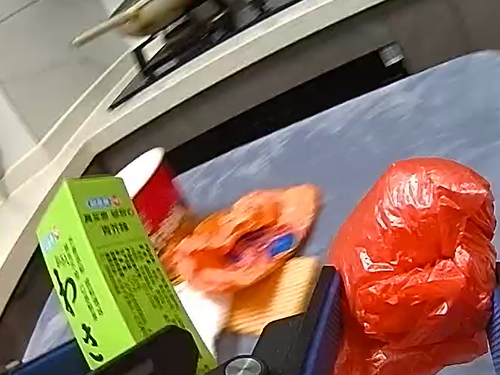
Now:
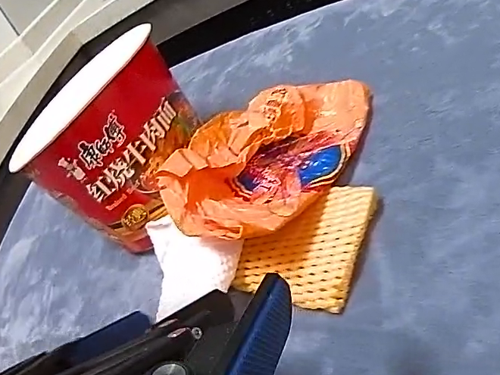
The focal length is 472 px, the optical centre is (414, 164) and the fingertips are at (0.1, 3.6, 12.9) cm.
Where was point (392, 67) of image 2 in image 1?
[336, 172]
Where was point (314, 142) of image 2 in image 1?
[279, 230]
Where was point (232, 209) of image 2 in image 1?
[224, 274]
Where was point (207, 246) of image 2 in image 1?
[208, 298]
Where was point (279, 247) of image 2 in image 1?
[256, 299]
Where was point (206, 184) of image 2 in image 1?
[206, 259]
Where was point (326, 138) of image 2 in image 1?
[287, 227]
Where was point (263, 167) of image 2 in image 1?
[244, 248]
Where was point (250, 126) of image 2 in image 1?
[235, 221]
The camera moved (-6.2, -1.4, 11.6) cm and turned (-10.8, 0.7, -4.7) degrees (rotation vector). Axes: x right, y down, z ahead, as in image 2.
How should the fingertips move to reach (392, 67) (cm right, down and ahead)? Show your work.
In image 1: (336, 172)
Lens distortion: small
With the camera's turn undone = (336, 172) rotated by (10.8, -0.7, 4.7) degrees = (332, 75)
Disparity in x = 332 - 392 = -60 px
Pixels from centre = 332 - 414 = -82 px
Depth = (focal length × move right - pixels from centre × move ahead) / disparity = (472 × (-6.2) - (-82) × 11.6) / (-60) = (-2926.4 - (-951.2)) / (-60) = -1975.2 / (-60) = 32.9 cm
Right of the camera = (x - centre x) × depth / focal length = (392 - 414) × 32.9 / 472 = -1.5 cm
Down from the camera = (y - centre y) × depth / focal length = (67 - 164) × 32.9 / 472 = -6.8 cm
Offset = (right, down, depth) - fingertips = (-1.5, -6.8, 32.9) - (0.1, 3.6, 12.9) = (-1.6, -10.4, 20.0) cm
Between the fingers? no
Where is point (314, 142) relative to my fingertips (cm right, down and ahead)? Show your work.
In image 1: (279, 230)
Lens distortion: too large to triangulate
Depth by eye ≈ 27.9 cm
Right of the camera = (x - centre x) × depth / focal length = (314 - 414) × 27.9 / 472 = -5.9 cm
Down from the camera = (y - centre y) × depth / focal length = (142 - 164) × 27.9 / 472 = -1.3 cm
Offset = (right, down, depth) - fingertips = (-5.9, -1.3, 27.9) - (0.1, 3.6, 12.9) = (-6.0, -4.9, 15.0) cm
Between the fingers? no
